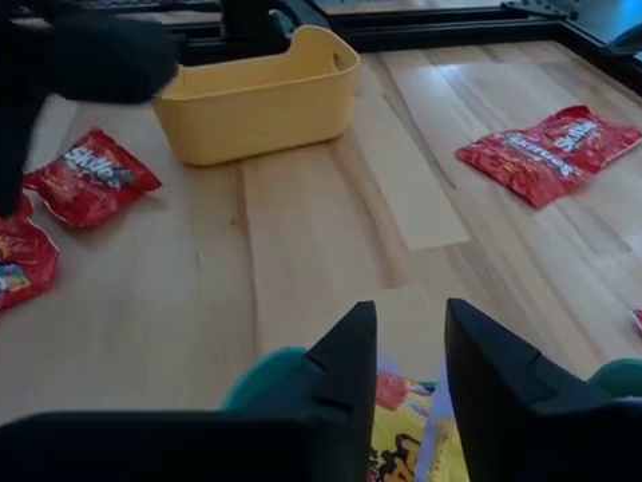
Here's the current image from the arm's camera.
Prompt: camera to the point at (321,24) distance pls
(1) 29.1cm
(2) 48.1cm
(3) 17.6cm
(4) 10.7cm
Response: 2

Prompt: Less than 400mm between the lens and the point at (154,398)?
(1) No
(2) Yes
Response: 2

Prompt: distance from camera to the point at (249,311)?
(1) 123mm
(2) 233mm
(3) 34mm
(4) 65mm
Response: 2

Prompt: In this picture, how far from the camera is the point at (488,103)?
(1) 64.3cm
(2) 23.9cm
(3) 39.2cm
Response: 3

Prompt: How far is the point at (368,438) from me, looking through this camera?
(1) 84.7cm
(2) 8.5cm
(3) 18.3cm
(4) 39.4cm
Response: 2

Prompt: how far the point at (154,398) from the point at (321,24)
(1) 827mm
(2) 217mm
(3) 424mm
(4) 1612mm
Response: 3

